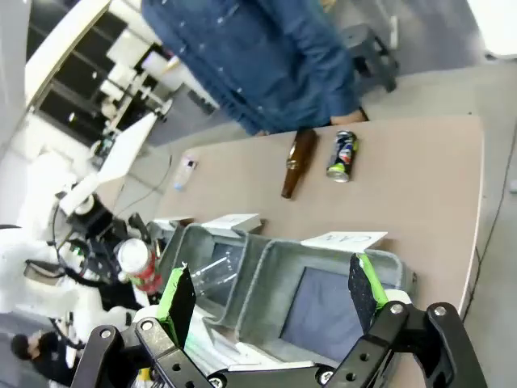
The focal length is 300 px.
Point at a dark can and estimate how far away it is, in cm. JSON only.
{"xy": [342, 156], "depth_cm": 62.6}
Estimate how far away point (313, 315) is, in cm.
54.5
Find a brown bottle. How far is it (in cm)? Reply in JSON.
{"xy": [298, 164], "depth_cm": 72.6}
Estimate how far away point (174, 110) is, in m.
4.995
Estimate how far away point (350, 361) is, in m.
0.076
